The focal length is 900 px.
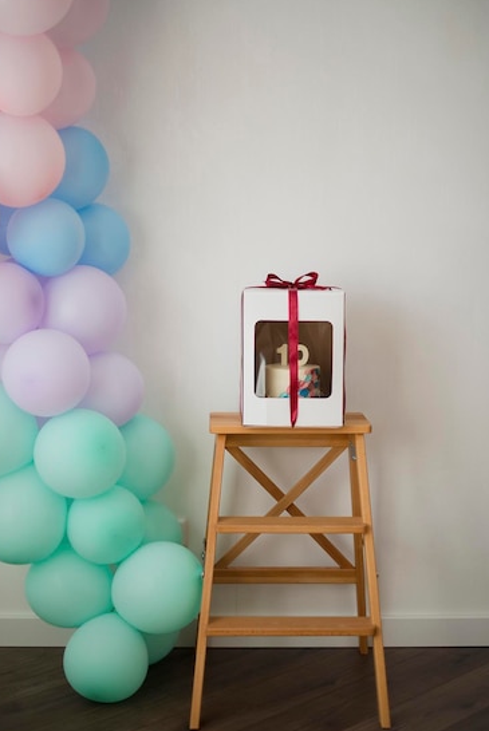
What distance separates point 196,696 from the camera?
85.3 inches

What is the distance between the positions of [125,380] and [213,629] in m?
0.65

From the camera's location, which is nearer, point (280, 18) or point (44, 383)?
point (44, 383)

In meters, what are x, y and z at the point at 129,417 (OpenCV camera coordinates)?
(-0.30, 0.13, 2.32)

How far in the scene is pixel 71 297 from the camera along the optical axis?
2171 mm

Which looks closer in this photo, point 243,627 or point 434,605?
point 243,627

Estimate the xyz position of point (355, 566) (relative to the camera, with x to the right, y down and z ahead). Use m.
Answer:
(0.31, 0.57, 2.54)

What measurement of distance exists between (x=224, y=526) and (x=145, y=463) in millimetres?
268

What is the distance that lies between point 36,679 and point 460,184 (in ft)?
5.94

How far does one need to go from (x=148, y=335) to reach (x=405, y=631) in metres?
1.16

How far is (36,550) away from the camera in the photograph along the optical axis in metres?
2.16

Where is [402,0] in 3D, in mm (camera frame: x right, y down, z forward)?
(443, -1023, 2546)

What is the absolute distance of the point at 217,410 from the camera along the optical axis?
2.62 metres

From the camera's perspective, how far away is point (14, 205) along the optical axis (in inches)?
82.4

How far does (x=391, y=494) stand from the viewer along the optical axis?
2.65 metres

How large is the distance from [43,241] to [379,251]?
38.9 inches

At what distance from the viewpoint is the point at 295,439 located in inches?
96.6

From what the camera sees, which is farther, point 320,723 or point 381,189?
point 381,189

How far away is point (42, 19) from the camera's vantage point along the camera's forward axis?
6.55ft

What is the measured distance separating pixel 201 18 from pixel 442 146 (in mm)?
769

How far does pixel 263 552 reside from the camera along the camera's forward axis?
266cm
